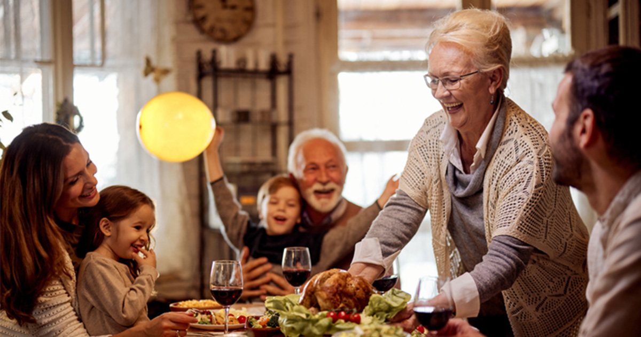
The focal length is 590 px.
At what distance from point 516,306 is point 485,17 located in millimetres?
837

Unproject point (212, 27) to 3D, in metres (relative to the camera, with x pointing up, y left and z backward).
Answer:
(1.05, 0.80, -4.41)

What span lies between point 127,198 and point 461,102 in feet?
3.55

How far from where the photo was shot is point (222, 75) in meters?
4.34

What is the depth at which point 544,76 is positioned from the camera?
4.68 m

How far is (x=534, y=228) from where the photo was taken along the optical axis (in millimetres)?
1552

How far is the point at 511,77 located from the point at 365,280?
3725 millimetres

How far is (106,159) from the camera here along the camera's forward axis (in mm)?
4262

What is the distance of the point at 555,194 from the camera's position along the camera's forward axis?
5.30ft

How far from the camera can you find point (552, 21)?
193 inches

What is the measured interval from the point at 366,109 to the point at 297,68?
62 cm

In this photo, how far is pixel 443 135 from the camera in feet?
6.10

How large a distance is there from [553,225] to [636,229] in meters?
0.60

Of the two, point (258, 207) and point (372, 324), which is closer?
point (372, 324)

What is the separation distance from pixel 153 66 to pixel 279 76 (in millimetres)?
931

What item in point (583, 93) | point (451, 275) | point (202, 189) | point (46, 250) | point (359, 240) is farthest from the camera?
point (202, 189)

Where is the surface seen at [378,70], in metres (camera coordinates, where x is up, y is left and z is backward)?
(0.77, -0.46, -4.64)

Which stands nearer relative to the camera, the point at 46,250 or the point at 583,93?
the point at 583,93

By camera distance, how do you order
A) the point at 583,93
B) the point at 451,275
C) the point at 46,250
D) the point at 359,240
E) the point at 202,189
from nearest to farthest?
1. the point at 583,93
2. the point at 46,250
3. the point at 451,275
4. the point at 359,240
5. the point at 202,189

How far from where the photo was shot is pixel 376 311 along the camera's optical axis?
1.33m

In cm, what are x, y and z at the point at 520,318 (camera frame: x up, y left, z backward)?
(-43, -57, -170)

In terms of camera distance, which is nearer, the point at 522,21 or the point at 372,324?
the point at 372,324

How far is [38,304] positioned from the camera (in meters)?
1.55
